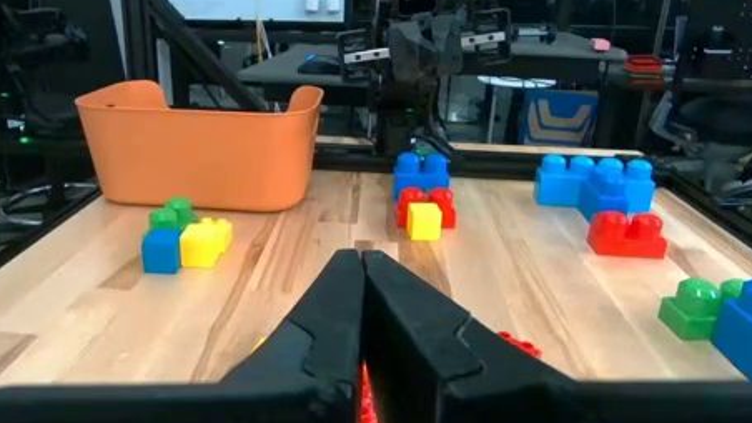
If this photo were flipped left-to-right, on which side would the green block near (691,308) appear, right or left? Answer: Left
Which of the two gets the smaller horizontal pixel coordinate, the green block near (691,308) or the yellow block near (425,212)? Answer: The yellow block
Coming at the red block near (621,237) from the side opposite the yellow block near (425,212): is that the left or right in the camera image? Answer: Right
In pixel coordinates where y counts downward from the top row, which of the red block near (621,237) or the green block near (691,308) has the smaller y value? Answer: The red block
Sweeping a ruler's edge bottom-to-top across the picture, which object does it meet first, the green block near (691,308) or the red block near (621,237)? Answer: The green block
